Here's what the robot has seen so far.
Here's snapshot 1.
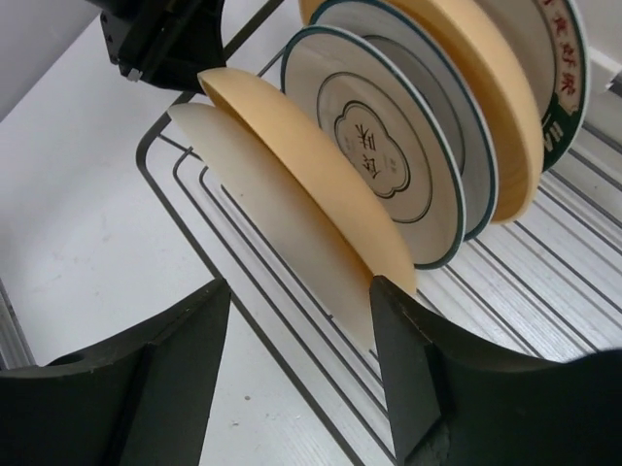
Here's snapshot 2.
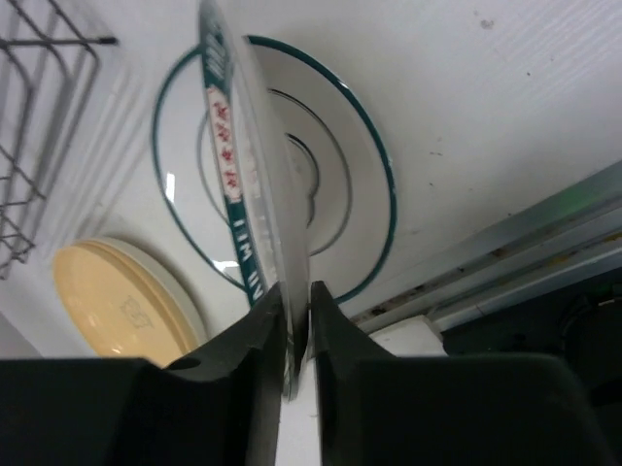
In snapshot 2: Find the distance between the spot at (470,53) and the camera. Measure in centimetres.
That's 17.7 centimeters.

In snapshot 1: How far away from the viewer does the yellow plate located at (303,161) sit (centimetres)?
Depth: 16.9 centimeters.

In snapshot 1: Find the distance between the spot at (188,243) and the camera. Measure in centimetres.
Estimated at 40.6 centimeters.

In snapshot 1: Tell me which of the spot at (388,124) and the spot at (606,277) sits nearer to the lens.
That's the spot at (388,124).

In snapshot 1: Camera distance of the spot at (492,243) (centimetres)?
31.3 centimeters from the camera.

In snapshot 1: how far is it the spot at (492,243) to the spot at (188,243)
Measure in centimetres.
Approximately 29.2 centimeters.

